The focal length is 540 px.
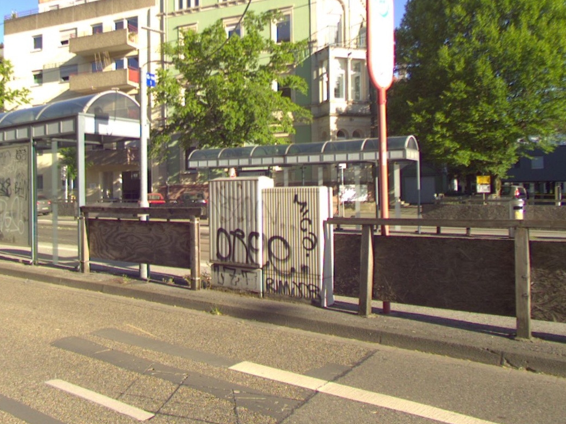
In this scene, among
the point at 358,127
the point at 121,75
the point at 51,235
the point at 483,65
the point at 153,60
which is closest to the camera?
the point at 153,60

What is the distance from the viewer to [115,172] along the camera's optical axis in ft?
125

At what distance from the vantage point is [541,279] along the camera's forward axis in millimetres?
5232

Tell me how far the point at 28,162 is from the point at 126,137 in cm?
186

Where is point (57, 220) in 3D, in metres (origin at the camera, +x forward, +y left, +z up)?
(8.76, 3.83, -0.17)

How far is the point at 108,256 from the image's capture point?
804 cm

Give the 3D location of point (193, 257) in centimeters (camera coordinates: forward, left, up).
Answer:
(693, 115, -58)

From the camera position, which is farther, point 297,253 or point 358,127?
point 358,127

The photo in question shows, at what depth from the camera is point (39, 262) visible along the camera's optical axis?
9.68 meters

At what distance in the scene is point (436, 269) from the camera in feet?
18.7

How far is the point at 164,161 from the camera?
101ft

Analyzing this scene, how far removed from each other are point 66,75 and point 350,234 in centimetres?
3889

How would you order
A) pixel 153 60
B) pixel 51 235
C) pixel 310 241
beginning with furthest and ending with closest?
1. pixel 51 235
2. pixel 153 60
3. pixel 310 241

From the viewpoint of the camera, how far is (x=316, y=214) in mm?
6317

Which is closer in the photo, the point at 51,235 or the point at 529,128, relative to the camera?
the point at 51,235

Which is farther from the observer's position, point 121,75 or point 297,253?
point 121,75

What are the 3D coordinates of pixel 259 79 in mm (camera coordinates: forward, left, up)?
(29394, 1275, 7049)

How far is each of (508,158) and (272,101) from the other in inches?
500

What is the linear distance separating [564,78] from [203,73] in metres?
18.4

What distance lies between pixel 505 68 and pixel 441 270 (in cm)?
2469

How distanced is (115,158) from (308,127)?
44.4 feet

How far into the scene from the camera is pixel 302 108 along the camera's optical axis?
3381 centimetres

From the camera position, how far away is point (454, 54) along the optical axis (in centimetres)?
2958
